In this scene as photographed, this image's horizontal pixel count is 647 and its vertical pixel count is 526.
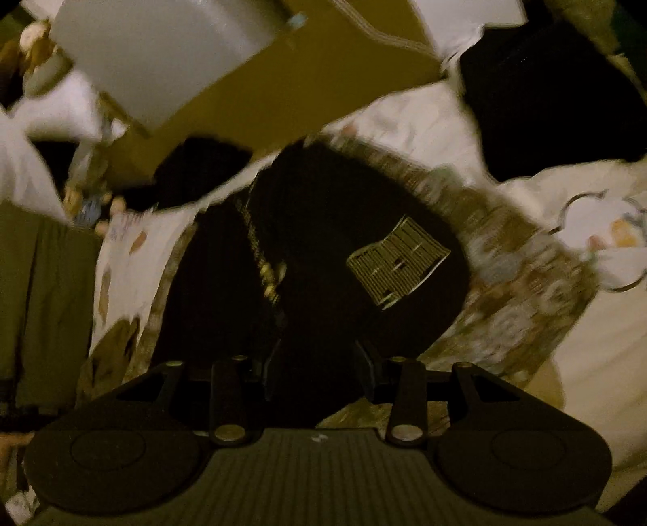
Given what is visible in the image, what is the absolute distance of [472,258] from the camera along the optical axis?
25.4 cm

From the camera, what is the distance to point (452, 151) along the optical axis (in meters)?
0.344

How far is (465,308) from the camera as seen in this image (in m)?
0.240

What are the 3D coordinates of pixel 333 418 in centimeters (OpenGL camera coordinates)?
(1.2, -12.8, -24.6)

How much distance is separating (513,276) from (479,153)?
182 mm

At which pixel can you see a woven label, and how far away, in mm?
(398,263), 295 mm

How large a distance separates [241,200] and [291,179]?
0.358 feet

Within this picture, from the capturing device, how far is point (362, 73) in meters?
0.472

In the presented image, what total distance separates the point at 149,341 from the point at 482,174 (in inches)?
22.70

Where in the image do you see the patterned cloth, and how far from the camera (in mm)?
[505, 259], 234 mm

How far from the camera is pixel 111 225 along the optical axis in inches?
31.33

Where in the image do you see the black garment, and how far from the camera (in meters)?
(323,226), 0.370 meters

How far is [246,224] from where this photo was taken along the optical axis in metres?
0.464

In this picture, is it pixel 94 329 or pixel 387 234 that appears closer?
pixel 387 234

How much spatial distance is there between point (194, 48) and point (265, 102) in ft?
0.776

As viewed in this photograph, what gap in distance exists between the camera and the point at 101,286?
697mm

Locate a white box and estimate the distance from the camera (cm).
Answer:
[161,56], 51.3 cm

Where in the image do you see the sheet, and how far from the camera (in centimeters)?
(424, 129), 38.9 centimeters

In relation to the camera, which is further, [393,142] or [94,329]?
[94,329]

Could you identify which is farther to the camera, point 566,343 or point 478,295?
point 478,295

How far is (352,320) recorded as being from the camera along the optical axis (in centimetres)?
29.2

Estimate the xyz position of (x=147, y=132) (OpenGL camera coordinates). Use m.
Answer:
(-0.521, 0.427, -0.728)
